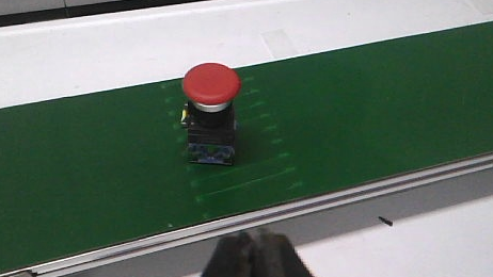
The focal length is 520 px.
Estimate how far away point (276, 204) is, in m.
0.38
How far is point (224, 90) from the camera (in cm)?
33.9
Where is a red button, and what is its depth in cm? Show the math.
Position in the image: (210, 83)
Endpoints: (183, 84), (240, 84)
Span in the image = 240 - 183 = 57 px
Actual span ≈ 3.8 cm
Distance = focal length * actual span / span in the image = 520 * 3.8 / 57 = 34.7 cm
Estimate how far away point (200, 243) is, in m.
0.43
